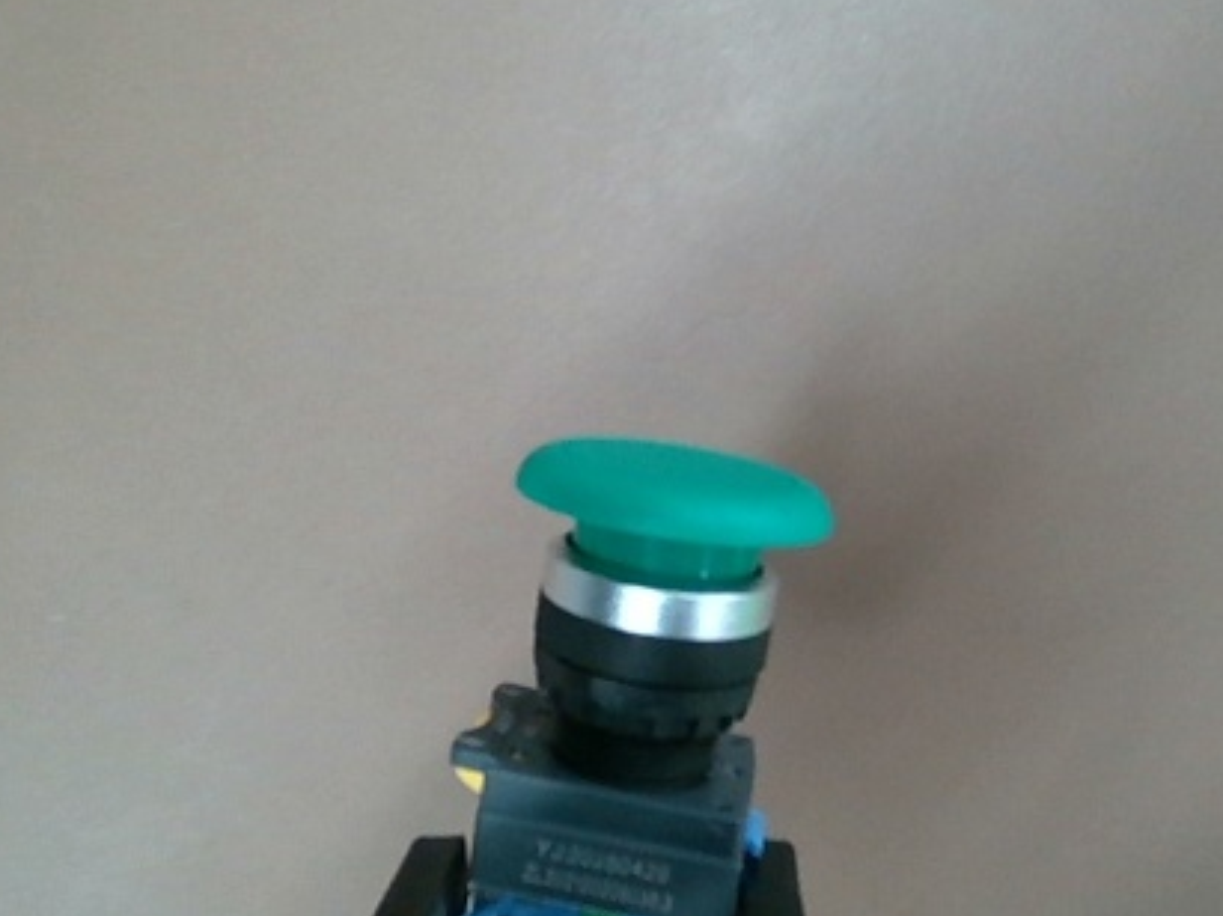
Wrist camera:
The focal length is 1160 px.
Q1. So how long's the green-capped button at x=671, y=515 (cm)? Format: JSON
A1. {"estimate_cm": 3.7}

Q2. Say the depth of the green-capped button at x=671, y=515. (Unit: cm) Format: JSON
A2. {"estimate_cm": 13.7}

